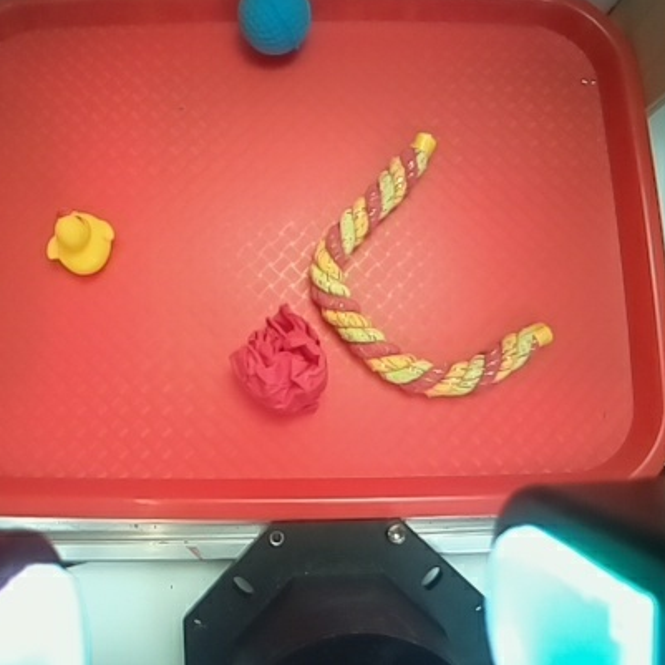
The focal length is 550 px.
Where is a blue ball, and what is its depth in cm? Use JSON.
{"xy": [274, 12], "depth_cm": 30.2}
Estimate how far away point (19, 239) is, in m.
0.309
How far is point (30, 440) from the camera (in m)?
0.297
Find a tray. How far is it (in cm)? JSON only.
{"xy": [120, 436], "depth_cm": 29.7}
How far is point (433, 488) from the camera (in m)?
0.288
